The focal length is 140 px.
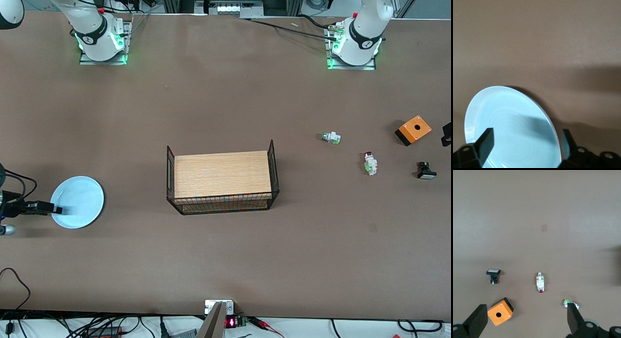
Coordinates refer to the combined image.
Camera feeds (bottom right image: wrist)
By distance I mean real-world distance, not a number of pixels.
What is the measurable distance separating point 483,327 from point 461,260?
1.715ft

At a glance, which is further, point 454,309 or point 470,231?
point 454,309

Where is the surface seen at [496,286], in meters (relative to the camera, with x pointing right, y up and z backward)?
(-0.178, -0.141, -0.592)

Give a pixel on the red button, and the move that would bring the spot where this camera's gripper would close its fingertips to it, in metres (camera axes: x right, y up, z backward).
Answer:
[541, 291], offset (0.029, -0.094, -0.399)

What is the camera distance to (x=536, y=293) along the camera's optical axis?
0.592 meters

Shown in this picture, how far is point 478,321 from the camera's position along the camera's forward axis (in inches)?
4.96

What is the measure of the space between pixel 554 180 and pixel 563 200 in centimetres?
8.3

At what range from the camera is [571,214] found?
0.554 metres

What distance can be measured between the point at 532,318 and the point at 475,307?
0.262m

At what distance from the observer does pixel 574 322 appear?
0.118m

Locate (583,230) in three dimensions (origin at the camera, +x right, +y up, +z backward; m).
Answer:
(0.191, 0.099, -0.559)

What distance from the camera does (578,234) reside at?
0.562m

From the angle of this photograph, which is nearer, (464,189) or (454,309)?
(464,189)

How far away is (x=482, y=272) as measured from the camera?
58.7 cm

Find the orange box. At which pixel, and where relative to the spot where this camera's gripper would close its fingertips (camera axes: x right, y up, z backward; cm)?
(500, 311), offset (-13.4, -16.7, -37.2)

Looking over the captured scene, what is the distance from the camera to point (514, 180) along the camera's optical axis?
543 mm

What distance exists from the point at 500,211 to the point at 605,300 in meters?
0.588

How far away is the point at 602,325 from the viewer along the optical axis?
0.600 m
